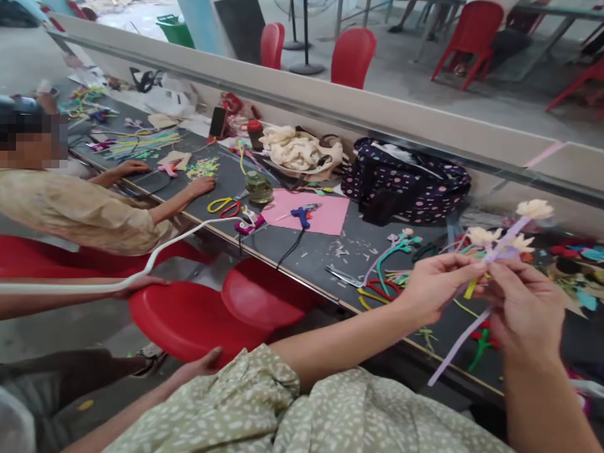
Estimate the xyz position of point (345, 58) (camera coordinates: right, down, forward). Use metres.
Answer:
(0.308, -1.564, 1.782)

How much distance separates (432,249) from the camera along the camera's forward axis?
33.10 inches

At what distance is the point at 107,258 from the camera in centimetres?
123.2

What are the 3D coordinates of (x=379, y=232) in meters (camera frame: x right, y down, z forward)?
(0.265, 0.026, 0.899)

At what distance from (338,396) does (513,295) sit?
0.229 m

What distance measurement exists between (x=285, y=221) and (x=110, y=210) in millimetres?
549

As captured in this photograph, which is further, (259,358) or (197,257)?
(197,257)

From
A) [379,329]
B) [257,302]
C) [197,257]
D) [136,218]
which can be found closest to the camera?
[379,329]

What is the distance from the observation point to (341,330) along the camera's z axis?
32.2cm

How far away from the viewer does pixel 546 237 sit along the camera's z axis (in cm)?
87.6

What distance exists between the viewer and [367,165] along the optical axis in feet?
2.704

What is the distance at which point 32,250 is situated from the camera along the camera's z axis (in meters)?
1.000

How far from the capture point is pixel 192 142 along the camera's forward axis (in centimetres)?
124.2

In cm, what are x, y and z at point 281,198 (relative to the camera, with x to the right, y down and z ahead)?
(-7.8, -14.3, 99.5)

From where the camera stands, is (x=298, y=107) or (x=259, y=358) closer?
(x=259, y=358)

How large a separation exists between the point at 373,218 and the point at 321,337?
66.3 cm

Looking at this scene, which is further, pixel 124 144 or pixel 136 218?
pixel 124 144

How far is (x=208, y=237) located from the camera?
64.40 inches

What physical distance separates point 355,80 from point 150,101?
1363 millimetres

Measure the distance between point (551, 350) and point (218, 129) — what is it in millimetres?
1354

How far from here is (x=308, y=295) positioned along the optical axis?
44.13 inches

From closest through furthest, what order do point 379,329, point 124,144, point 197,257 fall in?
point 379,329, point 124,144, point 197,257

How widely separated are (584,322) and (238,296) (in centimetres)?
109.2
